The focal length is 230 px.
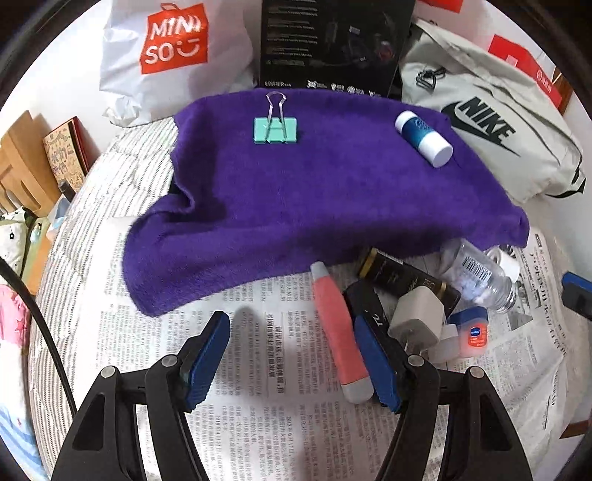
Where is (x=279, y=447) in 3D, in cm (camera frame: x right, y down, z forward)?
(-0.7, 10.4, 9.1)

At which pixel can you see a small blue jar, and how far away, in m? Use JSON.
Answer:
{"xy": [472, 329], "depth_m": 0.111}

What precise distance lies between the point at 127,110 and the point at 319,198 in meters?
0.298

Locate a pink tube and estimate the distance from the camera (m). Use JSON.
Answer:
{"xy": [339, 333], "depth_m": 0.118}

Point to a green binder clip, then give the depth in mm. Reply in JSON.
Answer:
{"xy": [276, 130], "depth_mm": 195}

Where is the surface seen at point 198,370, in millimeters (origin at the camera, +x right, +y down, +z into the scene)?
(-35, 42, 71)

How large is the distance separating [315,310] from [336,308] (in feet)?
0.051

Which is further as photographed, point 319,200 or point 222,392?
point 319,200

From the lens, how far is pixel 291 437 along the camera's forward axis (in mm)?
95

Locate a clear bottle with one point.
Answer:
(477,274)

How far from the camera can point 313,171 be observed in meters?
0.185

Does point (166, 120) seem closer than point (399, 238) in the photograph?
No

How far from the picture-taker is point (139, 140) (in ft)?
0.715

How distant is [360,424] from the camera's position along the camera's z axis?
10.0cm

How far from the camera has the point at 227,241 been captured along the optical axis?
0.372ft

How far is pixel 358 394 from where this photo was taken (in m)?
0.104

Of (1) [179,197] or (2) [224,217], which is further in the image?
(2) [224,217]

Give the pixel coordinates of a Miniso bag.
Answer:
[174,48]

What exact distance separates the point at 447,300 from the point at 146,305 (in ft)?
0.635

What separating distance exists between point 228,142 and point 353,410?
0.803ft

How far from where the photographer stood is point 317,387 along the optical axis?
0.113m

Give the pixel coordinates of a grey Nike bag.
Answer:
[492,122]

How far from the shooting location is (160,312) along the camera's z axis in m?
0.123
